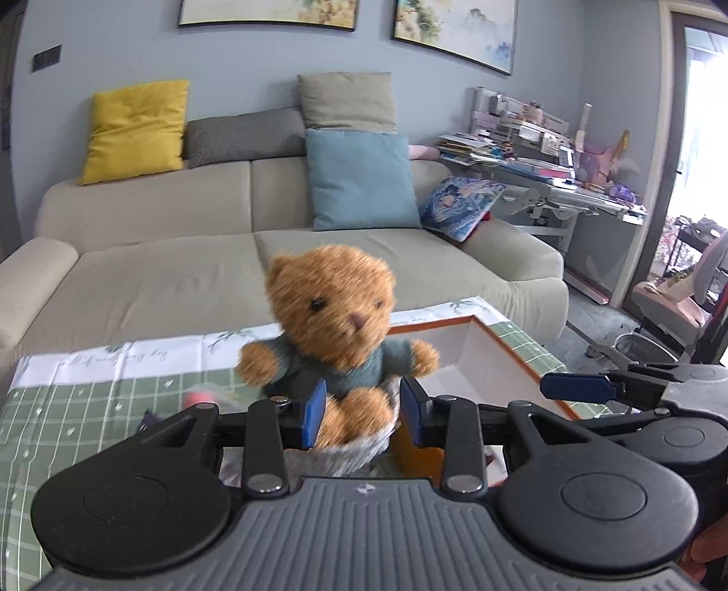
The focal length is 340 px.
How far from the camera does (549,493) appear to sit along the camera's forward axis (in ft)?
0.167

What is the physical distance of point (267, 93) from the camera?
3.875 feet

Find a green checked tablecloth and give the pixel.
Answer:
[68, 408]

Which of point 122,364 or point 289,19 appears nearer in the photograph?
point 122,364

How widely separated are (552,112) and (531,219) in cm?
76.0

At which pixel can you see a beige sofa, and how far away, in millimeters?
[182, 255], 917 millimeters

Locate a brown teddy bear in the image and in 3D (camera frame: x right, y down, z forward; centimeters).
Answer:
(334, 327), at (-2.4, 1.7, 26.2)

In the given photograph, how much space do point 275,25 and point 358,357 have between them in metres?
1.464

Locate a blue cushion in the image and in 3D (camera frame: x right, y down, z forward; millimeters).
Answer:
[362,179], at (-15, -467, 1201)

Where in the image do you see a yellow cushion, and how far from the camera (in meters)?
[137,129], 0.940 meters

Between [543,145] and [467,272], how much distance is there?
1145mm

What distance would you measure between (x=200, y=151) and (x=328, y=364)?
115.5cm

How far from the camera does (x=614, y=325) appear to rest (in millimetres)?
1614

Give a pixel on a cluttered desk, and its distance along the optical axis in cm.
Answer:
[569,182], 119.0 cm

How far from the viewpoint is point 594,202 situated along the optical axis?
4.116 ft

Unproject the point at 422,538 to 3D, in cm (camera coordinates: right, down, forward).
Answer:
(0.9, 3.8, 4.6)

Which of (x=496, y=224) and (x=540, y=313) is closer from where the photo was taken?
(x=540, y=313)

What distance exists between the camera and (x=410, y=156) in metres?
1.449

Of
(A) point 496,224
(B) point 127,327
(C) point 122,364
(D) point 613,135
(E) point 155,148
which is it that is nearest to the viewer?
(C) point 122,364

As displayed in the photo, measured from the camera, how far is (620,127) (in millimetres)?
1515

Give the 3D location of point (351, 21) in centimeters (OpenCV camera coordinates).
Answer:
(-6.6, -125.4, 111.0)

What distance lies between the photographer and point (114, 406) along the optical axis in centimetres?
42.5

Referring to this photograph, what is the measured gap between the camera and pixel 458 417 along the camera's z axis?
9.0 centimetres
